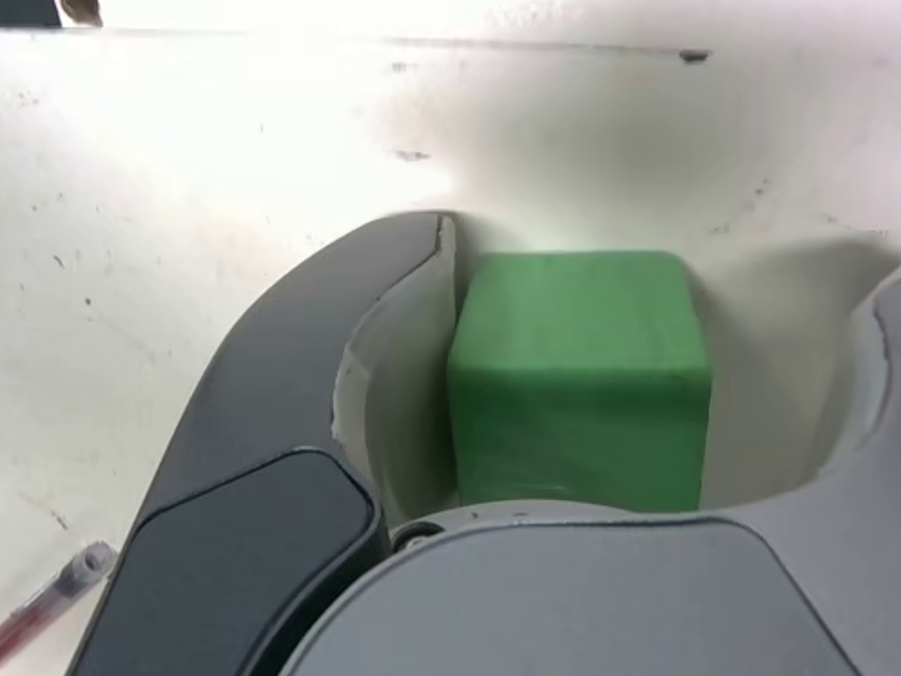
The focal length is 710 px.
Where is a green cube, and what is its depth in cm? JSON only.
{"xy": [581, 377], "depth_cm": 10.8}
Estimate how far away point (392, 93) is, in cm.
13.0
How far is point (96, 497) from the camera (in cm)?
19.8
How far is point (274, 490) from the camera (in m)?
0.07
